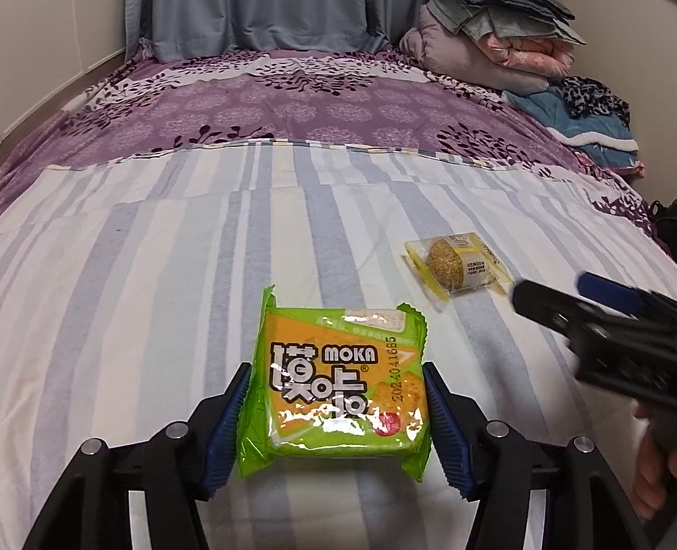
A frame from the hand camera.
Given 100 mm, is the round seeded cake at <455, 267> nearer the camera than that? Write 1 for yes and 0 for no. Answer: 0
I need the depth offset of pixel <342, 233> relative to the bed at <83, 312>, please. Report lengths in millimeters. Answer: ~80 mm
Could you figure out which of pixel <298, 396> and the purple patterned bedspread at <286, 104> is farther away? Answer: the purple patterned bedspread at <286, 104>
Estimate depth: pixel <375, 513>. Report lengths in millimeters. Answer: ~109 mm
